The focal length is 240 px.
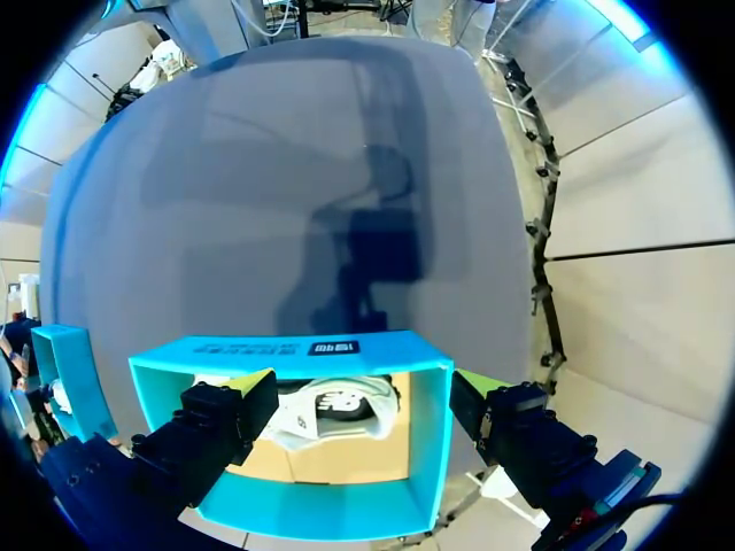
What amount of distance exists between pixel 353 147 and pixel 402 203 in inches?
4.75

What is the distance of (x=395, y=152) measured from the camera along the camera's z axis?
346mm

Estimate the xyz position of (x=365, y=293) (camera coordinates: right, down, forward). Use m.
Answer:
(0.000, 0.017, 0.340)

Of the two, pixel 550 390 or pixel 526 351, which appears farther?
pixel 550 390

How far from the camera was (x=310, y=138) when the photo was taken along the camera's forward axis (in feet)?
1.098

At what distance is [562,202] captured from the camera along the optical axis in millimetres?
1027

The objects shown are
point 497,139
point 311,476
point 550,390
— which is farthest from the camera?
point 550,390

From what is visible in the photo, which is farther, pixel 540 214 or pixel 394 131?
pixel 540 214

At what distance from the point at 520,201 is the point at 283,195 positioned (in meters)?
0.412

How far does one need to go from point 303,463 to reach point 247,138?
0.567m

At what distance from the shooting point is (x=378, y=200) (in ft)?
1.124

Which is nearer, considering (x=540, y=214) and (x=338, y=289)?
(x=338, y=289)

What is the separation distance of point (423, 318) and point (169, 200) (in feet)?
1.583

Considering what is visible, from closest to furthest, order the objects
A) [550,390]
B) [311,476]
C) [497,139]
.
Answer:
[311,476], [497,139], [550,390]

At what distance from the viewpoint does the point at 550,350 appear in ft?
3.836

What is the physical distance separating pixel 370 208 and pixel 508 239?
24.0cm

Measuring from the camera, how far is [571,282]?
0.892 meters

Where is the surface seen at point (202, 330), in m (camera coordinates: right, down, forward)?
(-0.260, 0.078, 0.319)

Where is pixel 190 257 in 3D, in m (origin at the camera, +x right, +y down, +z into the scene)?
(-0.284, -0.038, 0.318)

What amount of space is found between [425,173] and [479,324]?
25.4 cm

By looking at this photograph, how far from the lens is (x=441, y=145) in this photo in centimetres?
35.2

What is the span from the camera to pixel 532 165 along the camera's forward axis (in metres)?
1.194

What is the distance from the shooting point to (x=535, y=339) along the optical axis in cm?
116.1
